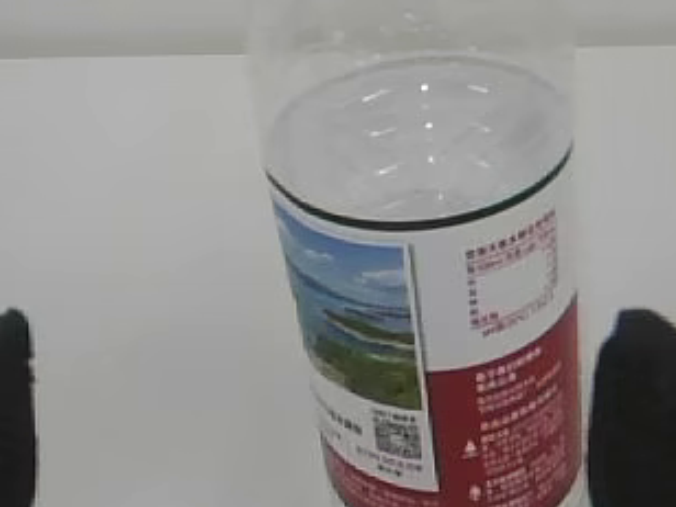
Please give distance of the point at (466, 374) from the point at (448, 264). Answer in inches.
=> 1.1 inches
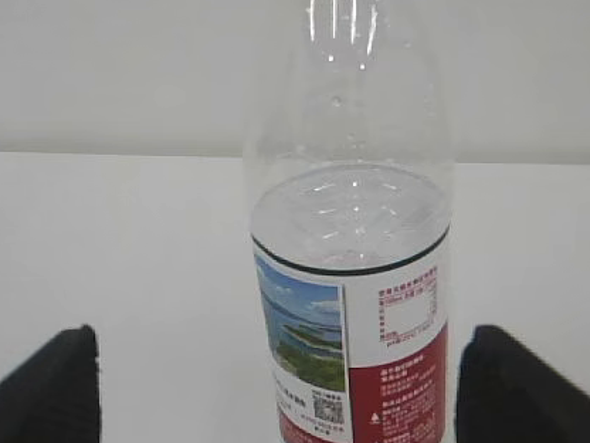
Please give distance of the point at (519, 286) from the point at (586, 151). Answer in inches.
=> 6.5 inches
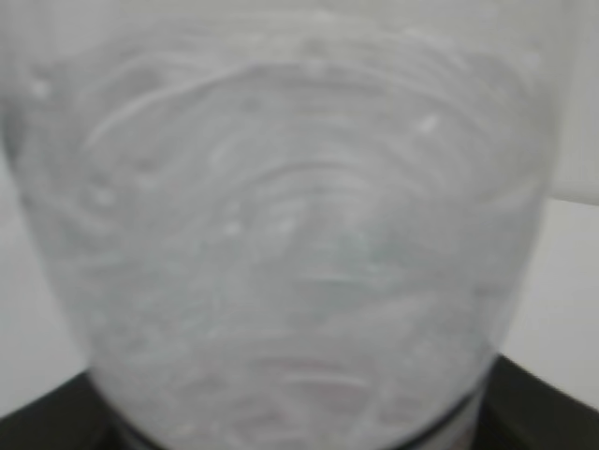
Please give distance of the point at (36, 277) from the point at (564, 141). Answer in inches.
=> 18.3 inches
